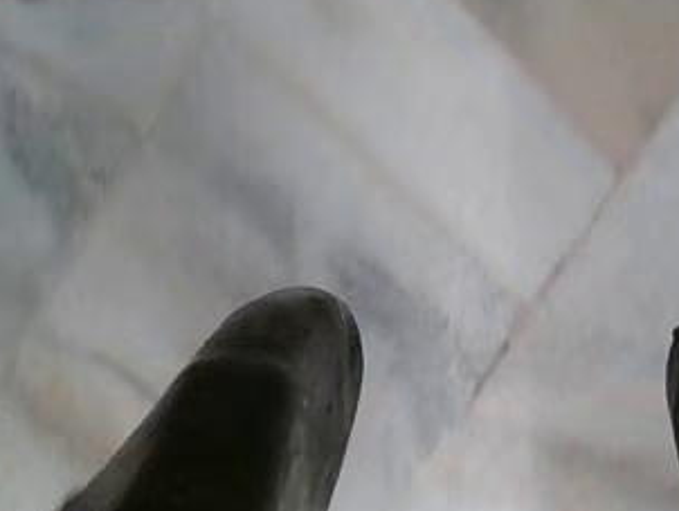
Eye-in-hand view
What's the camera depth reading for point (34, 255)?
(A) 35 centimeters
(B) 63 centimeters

B

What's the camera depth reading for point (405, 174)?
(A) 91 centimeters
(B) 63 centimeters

B

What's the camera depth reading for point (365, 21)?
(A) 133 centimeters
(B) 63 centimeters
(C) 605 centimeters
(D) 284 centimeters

B

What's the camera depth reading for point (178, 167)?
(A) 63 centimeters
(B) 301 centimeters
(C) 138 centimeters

A

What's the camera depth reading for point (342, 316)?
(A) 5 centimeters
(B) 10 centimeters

B

